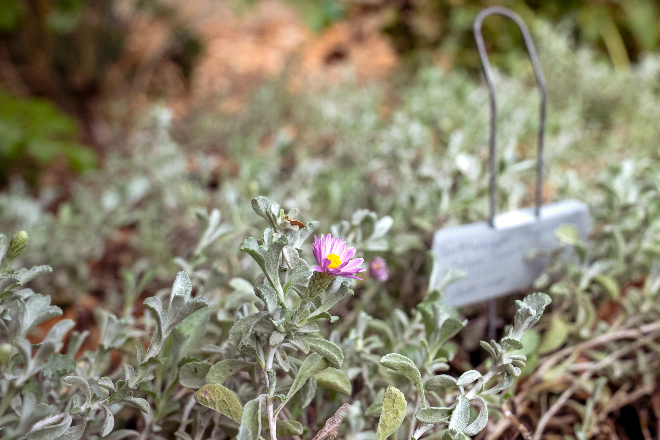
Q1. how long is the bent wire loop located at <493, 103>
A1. I'd put the bent wire loop located at <493, 103> at 12.6 centimeters.

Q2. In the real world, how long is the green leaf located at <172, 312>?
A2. Maybe 3.7 centimeters.

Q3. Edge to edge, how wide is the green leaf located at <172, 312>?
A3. Maybe 1.6 centimeters.

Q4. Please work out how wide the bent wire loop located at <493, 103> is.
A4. I'd put it at 3.2 centimeters.

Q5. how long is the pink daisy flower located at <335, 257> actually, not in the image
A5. About 2.3 centimeters.

